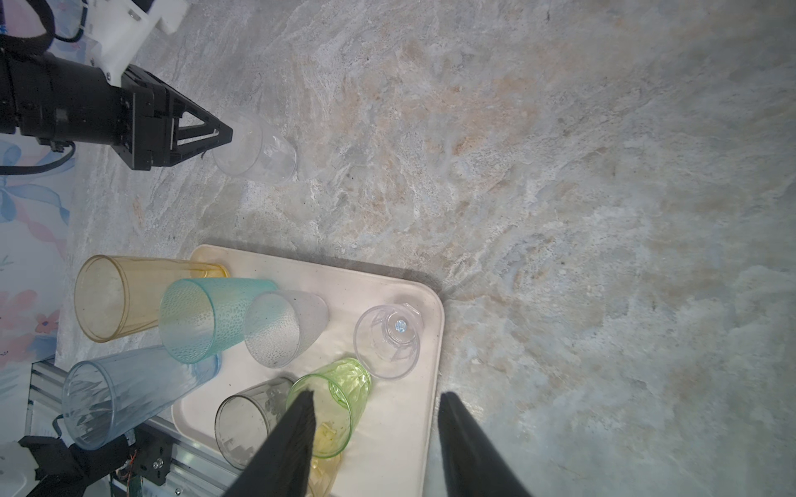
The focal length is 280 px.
the tall amber tumbler @ x=120, y=285 camera distance: 283 millimeters
tool-frame up/down offset to the tray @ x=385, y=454: down: 265 millimeters
the pale blue tumbler @ x=120, y=387 from gripper fingertips: 346 millimeters
the tray lateral offset from jaws: right: 4 millimeters
the tray distance along gripper axis: 132 millimeters
